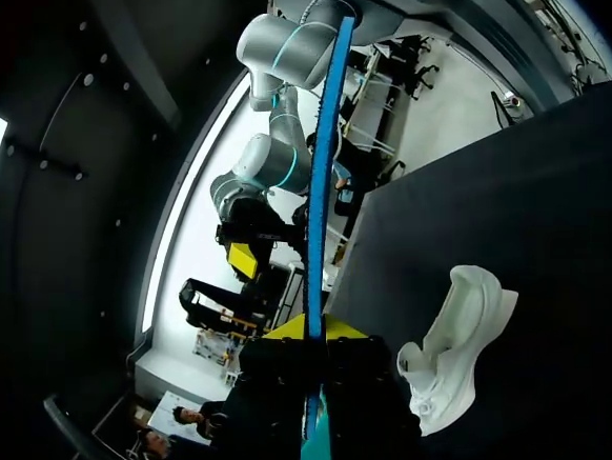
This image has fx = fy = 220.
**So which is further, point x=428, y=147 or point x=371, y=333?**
point x=428, y=147

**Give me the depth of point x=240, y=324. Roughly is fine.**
Somewhere near 8 ft.

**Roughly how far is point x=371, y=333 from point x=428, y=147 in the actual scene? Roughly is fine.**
About 7 ft apart.

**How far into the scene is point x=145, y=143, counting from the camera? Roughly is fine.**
Roughly 8 ft from the viewpoint.

